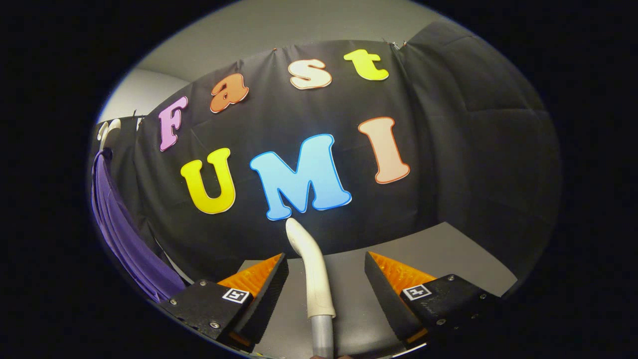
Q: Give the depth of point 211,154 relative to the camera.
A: 58.5 cm
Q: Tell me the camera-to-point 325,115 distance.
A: 58.3 cm
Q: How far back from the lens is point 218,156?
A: 59.0 cm
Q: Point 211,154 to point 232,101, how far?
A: 29.1 cm
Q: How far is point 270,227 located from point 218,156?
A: 41.8 cm
